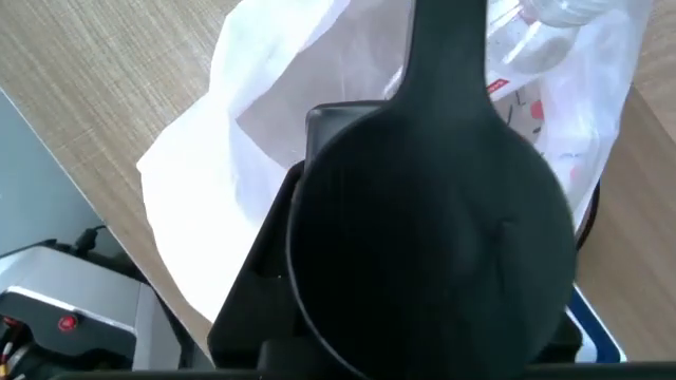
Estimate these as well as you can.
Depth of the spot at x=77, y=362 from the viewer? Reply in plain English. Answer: The picture puts the spot at x=77, y=362 at a depth of 74.1 centimetres.
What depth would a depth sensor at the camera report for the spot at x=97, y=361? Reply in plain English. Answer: Measured from the camera, the spot at x=97, y=361 is 75.6 centimetres away.
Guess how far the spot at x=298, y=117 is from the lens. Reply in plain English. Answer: The spot at x=298, y=117 sits 26.4 centimetres from the camera.
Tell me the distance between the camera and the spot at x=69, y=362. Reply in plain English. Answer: The spot at x=69, y=362 lies at roughly 73.7 centimetres from the camera.
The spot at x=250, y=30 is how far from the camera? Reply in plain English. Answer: The camera sees the spot at x=250, y=30 at a depth of 20.2 centimetres.
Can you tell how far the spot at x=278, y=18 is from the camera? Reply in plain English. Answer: The depth at the spot at x=278, y=18 is 20.8 centimetres.
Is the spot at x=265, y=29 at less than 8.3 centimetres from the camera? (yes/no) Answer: no
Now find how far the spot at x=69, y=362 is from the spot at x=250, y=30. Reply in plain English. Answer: The actual distance between the spot at x=250, y=30 and the spot at x=69, y=362 is close to 88.9 centimetres.
